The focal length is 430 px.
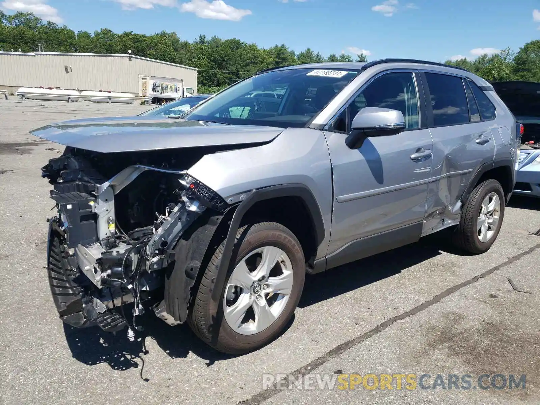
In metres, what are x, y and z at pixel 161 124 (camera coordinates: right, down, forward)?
(-0.76, -0.55, 3.02)

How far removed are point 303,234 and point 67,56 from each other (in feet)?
204

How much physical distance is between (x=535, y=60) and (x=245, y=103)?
260ft

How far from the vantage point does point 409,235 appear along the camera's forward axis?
383 cm

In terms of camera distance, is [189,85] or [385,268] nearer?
[385,268]

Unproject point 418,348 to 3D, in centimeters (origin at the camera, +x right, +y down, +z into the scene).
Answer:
(105, 103, 304)

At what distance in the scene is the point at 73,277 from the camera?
9.23ft

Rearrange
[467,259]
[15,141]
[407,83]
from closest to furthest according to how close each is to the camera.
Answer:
[407,83]
[467,259]
[15,141]

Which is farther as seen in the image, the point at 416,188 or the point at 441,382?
the point at 416,188

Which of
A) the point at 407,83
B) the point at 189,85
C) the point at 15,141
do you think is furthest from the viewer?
the point at 189,85

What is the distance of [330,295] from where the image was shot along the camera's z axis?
12.5ft

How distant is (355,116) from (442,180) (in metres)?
1.40

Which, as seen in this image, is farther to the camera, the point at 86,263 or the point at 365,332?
the point at 365,332

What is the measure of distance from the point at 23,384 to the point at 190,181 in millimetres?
1524

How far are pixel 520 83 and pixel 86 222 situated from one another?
7.74 meters

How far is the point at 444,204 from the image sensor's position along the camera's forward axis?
13.7ft

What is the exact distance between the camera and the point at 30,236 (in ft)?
16.2

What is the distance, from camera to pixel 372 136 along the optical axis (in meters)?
3.15

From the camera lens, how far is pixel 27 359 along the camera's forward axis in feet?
9.00

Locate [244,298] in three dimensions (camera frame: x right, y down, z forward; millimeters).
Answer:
(-162, 619, 2793)

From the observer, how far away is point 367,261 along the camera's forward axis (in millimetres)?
4668

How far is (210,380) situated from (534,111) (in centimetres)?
793

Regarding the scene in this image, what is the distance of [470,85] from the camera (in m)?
4.73
